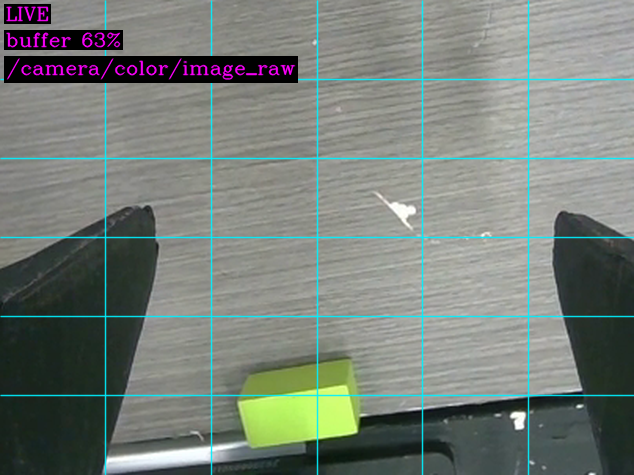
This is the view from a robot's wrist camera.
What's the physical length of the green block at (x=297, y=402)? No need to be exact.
Somewhere around 5 centimeters.
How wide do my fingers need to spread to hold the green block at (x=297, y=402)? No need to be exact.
3 centimeters wide.
